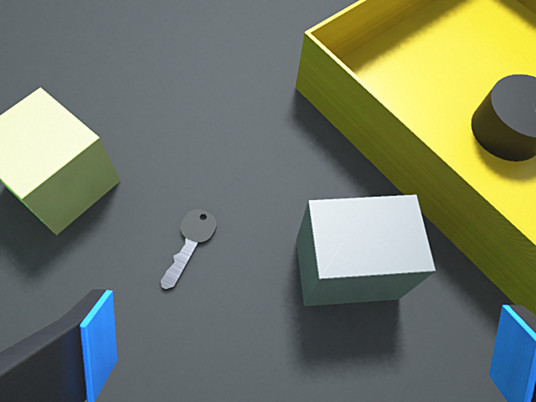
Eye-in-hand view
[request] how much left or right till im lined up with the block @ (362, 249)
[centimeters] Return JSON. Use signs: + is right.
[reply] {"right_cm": 3.1}
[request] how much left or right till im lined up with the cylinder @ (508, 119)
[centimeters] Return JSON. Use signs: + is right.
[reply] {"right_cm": 12.8}
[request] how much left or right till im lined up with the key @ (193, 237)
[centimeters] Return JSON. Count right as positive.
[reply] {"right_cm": -5.4}
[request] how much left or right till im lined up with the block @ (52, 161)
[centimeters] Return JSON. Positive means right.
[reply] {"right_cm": -11.6}
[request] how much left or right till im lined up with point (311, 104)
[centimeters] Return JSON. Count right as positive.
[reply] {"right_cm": 1.5}
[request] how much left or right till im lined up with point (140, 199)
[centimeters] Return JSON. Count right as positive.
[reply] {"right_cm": -8.7}
